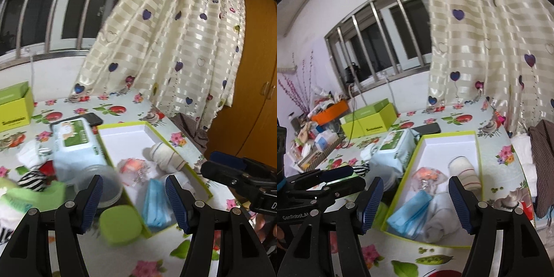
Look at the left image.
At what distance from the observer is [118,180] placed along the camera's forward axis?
18.9 cm

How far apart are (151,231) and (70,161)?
6.76 inches

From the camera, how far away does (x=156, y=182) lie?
22.5 centimetres

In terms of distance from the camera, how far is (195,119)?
866 millimetres

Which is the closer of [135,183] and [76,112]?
[135,183]

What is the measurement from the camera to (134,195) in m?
0.231

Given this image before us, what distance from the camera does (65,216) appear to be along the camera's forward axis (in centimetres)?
5.9

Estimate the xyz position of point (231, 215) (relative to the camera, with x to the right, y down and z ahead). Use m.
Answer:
(0.059, 0.046, 0.058)

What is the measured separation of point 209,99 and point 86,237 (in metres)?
0.951

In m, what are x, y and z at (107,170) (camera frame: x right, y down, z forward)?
(-0.047, 0.049, 0.198)

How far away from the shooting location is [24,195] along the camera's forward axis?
0.137 m

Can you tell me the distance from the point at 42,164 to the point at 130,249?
23.7 cm

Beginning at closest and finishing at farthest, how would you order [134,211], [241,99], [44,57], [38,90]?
[134,211]
[44,57]
[38,90]
[241,99]

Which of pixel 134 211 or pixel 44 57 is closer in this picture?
pixel 134 211

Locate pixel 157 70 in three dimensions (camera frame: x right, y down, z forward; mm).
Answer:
(99, -350, 618)

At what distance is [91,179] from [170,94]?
2.389 feet

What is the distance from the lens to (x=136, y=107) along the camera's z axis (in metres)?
0.525

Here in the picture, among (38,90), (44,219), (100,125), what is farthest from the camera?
(38,90)

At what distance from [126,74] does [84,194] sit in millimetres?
568

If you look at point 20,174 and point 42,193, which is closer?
point 42,193

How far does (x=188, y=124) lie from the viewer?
701 mm

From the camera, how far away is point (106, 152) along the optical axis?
10.39 inches

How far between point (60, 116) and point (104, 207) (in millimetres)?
377
